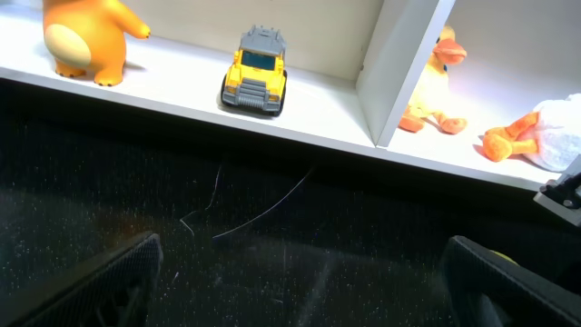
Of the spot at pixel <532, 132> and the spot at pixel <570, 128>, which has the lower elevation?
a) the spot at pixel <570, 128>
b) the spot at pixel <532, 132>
b)

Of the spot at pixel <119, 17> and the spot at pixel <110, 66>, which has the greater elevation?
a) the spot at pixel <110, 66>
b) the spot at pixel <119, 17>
b)

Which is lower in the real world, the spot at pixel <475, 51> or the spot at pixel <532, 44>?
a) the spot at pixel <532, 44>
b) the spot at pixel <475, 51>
b)

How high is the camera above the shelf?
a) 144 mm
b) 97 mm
a)

